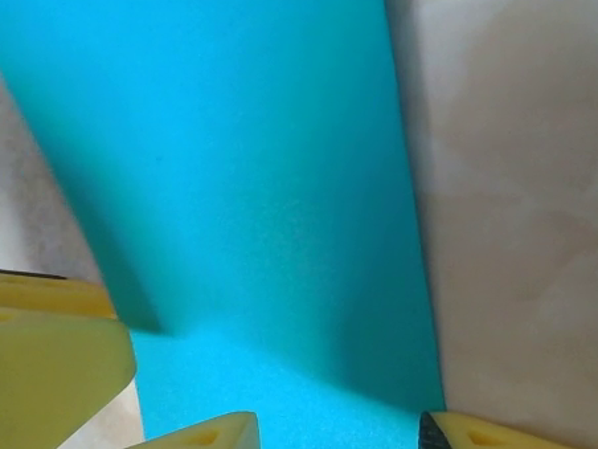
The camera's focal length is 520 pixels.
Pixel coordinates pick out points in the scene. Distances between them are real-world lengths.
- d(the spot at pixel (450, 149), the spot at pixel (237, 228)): 50 millimetres
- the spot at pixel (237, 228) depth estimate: 111 millimetres
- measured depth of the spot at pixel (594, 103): 63 millimetres
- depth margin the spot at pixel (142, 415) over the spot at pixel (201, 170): 46 millimetres
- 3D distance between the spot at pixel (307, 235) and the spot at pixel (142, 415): 94 millimetres
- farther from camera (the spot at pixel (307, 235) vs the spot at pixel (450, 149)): The spot at pixel (307, 235)
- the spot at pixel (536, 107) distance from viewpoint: 68 millimetres
